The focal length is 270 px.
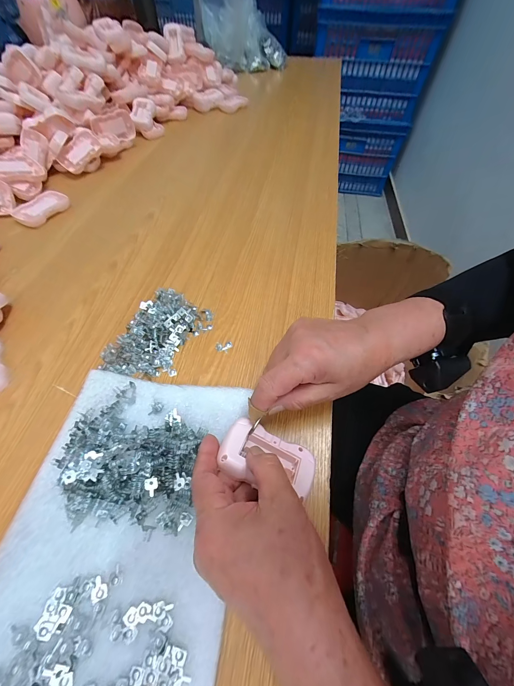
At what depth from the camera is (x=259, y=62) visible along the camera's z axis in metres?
0.939

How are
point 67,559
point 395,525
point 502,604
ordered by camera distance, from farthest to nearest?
point 395,525, point 67,559, point 502,604

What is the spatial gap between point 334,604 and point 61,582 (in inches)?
8.11

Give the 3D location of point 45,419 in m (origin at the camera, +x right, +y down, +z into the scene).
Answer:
(-0.224, 0.080, 0.290)

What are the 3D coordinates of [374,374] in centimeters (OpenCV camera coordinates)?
(10.5, 2.7, 24.3)

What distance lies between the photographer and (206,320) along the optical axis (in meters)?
0.362

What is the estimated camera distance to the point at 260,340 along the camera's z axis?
34.7cm

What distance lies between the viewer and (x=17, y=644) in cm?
19.5

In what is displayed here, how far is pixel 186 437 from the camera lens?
0.260 metres

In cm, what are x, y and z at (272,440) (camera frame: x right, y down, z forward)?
(1.4, 9.0, 25.5)

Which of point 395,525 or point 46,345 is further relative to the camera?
point 46,345

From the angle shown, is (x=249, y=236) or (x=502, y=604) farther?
(x=249, y=236)

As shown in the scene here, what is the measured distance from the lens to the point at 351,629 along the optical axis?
0.491 ft

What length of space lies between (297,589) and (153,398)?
0.684 ft

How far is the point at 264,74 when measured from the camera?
3.119 ft

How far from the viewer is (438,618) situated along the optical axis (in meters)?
0.214

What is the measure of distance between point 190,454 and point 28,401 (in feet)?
0.654

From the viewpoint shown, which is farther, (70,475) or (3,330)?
(3,330)

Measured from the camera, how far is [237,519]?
175mm

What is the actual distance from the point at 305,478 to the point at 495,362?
0.190m

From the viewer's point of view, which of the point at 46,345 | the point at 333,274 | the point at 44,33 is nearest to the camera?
the point at 46,345

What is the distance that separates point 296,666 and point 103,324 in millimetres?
364

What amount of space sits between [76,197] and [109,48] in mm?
473
